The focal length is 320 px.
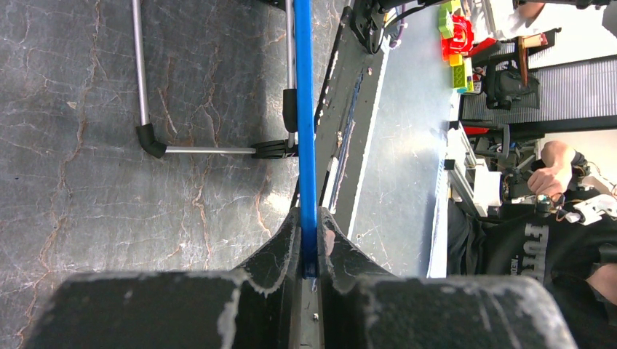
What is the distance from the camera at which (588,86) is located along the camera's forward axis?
10.345ft

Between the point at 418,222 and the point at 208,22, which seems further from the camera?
the point at 418,222

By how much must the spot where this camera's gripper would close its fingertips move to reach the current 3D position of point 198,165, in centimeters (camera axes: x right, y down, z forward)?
(-9.1, -2.7, 10.5)

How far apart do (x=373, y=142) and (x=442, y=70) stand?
425 millimetres

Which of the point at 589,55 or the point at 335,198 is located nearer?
the point at 335,198

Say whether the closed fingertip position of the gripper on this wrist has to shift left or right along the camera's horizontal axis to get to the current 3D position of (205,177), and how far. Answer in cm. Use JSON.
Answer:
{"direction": "left", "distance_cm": 8.7}

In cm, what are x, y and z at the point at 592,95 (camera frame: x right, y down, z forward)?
(283.1, -81.2, 315.4)

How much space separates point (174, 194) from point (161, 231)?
0.094ft

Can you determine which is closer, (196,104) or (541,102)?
(196,104)

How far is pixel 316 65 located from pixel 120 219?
0.27 m

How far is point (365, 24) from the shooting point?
17.83 inches

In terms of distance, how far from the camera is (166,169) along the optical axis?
9.22 inches

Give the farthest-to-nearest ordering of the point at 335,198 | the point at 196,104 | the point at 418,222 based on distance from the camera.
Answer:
the point at 418,222 > the point at 335,198 > the point at 196,104

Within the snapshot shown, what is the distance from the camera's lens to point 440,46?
2.546 ft

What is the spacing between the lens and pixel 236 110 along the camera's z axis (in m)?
0.28

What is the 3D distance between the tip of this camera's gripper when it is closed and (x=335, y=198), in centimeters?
25.9

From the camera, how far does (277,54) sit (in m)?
0.33

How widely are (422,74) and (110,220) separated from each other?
0.65 metres

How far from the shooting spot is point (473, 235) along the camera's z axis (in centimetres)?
111.0

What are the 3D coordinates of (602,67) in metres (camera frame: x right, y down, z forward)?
(2.845, -1.062, 3.071)

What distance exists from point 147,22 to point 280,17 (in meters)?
0.15

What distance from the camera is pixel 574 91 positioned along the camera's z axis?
3218 mm

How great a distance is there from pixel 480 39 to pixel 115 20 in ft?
4.19

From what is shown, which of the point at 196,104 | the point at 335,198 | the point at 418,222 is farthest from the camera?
the point at 418,222

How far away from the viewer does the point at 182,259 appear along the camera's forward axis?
0.24 meters

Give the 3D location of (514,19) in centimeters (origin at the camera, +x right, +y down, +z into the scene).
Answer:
(82.8, -64.3, 127.8)

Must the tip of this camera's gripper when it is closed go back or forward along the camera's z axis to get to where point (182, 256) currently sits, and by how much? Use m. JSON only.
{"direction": "forward", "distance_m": 0.095}
